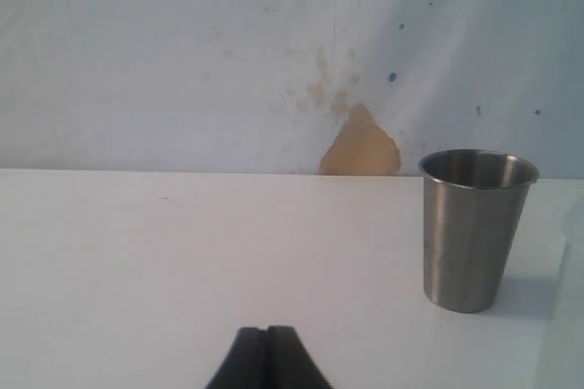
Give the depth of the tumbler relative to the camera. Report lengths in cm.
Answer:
Approx. 38.2 centimeters.
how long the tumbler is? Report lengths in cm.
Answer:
Approx. 13.6 centimeters.
